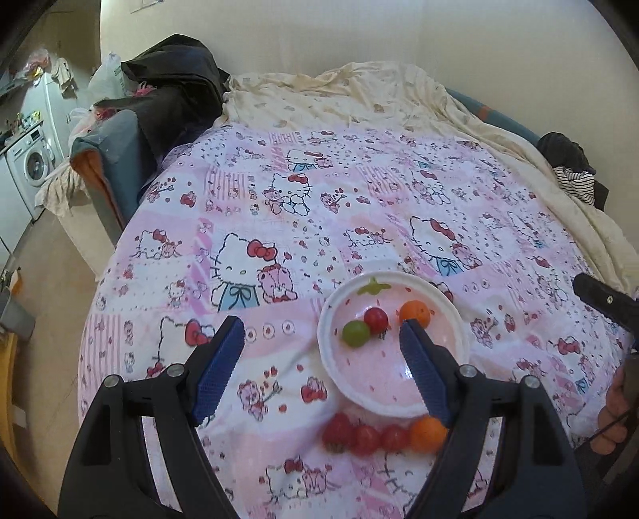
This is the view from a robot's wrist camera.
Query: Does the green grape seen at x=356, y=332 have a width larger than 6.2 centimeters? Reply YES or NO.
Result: NO
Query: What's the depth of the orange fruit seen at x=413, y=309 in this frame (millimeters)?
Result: 287 millimeters
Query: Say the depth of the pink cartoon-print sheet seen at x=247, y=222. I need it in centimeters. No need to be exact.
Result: 38 centimeters
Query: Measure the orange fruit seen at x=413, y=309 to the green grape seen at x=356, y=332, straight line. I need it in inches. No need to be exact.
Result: 3 inches
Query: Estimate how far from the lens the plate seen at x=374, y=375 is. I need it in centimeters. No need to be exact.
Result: 26 centimeters
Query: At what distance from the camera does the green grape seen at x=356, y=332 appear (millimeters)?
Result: 271 millimeters
